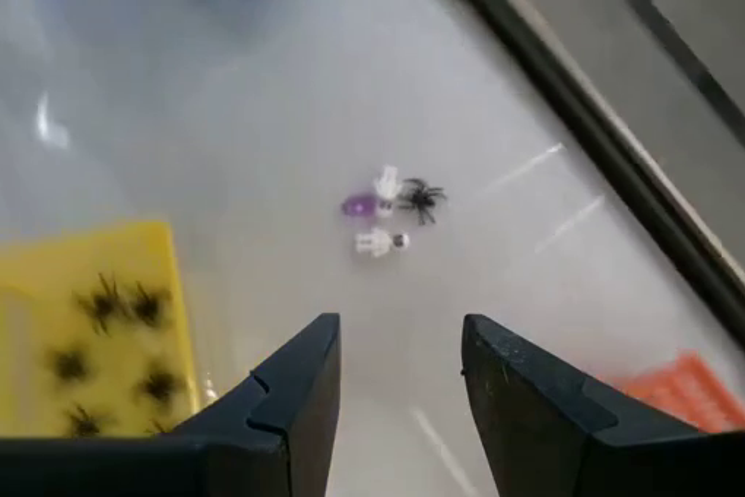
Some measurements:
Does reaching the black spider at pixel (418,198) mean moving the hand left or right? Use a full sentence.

In the photo, the black spider at pixel (418,198) is found to the right of the gripper.

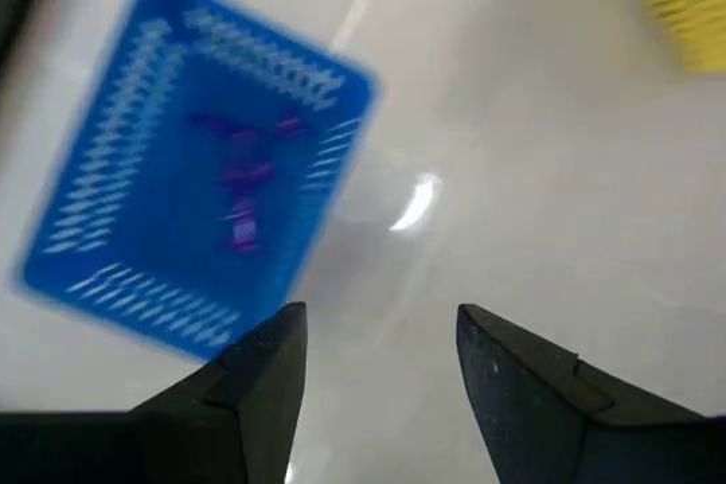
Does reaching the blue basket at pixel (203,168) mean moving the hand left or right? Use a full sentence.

In the photo, the blue basket at pixel (203,168) is found to the left of the gripper.

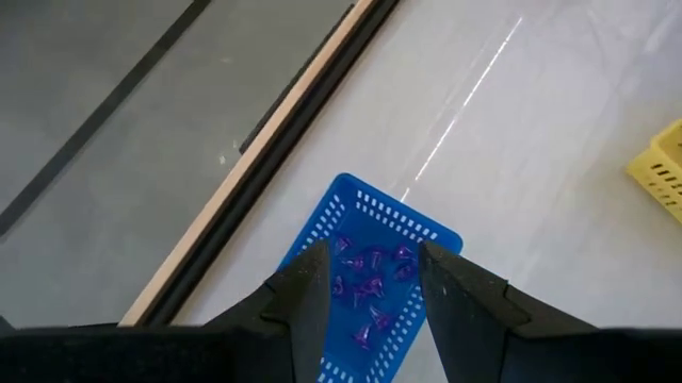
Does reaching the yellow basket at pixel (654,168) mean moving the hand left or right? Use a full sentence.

In the photo, the yellow basket at pixel (654,168) is found to the right of the gripper.

